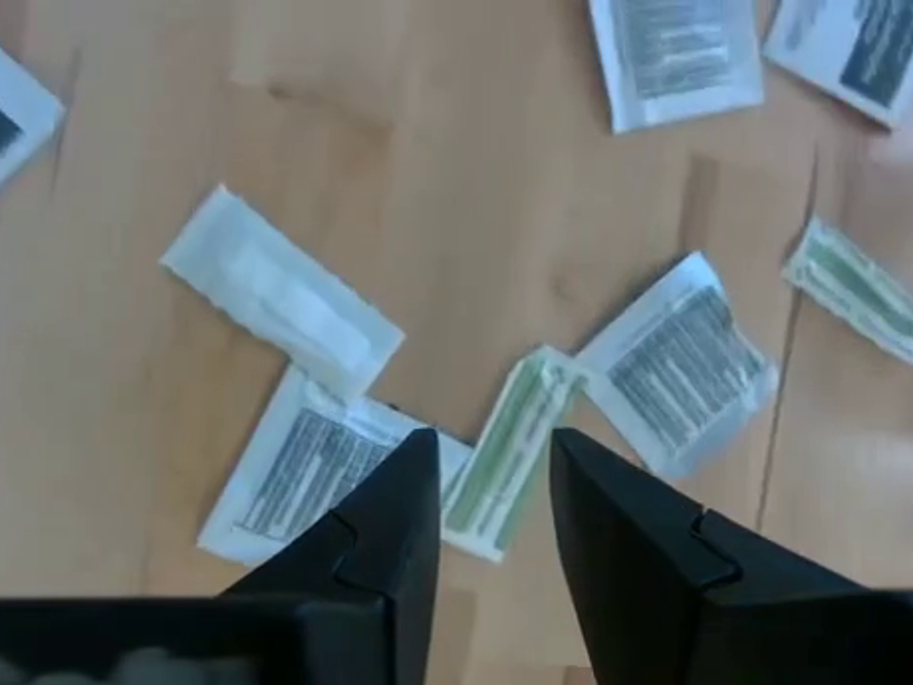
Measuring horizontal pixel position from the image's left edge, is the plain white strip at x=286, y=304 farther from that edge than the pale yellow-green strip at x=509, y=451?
no
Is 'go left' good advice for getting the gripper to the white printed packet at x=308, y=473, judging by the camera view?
yes
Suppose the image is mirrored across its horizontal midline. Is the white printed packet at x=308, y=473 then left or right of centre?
left
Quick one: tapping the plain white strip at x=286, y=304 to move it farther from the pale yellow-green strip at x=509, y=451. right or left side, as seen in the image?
right
